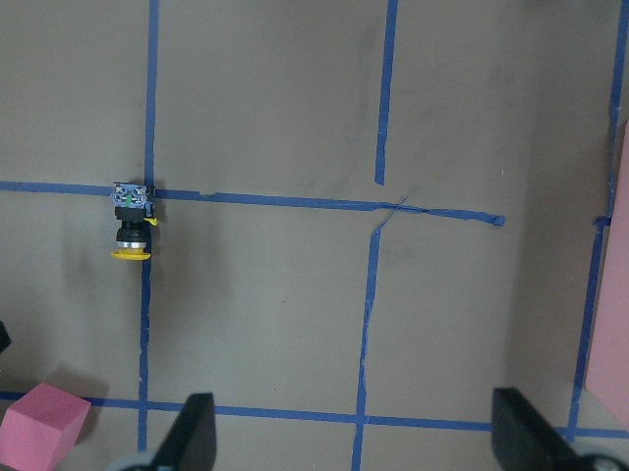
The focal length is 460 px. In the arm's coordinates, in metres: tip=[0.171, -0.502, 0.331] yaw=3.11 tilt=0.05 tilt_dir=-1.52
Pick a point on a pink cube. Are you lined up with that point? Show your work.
Pink cube: pixel (40, 427)
Going straight down, the gripper lands at: (331, 274)
Error right in the image ≈ -0.293 m
Error up in the image ≈ -0.140 m
Image right, in the arm's axes = (cos(yaw), sin(yaw)) = (cos(3.11), sin(3.11)) = (-1.000, 0.032)
Image up, in the arm's axes = (-sin(yaw), cos(yaw)) = (-0.032, -1.000)
Move = error right × image right + error up × image up = -0.293 × (-1.000, 0.032) + (-0.140) × (-0.032, -1.000) = (0.297, 0.131) m
Target = tip + move = (0.171, -0.502) + (0.297, 0.131) = (0.468, -0.371) m
Length of the move = √(0.297² + 0.131²) = 0.325 m
Lined up (within 0.02 m)? 0.325 ≥ 0.02, so no
